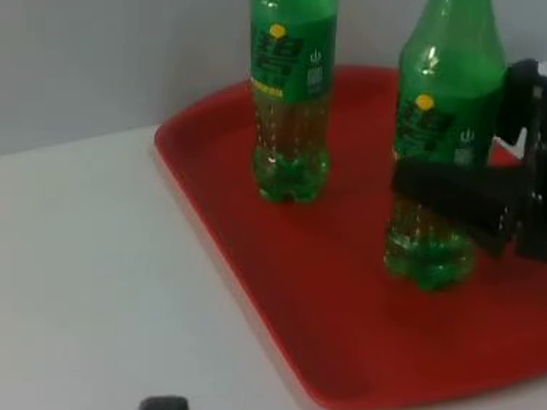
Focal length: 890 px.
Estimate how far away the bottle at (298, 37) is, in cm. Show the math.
Physical span ≈ 5.6 cm
Endpoints: (251, 37), (334, 37)
Span in the image = 334 - 251 = 83 px
Distance = focal length × physical span / span in the image = 890 × 5.6 / 83 = 60.0 cm
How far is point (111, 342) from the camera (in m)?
0.575
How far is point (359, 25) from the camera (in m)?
0.782
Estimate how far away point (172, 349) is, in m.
0.568
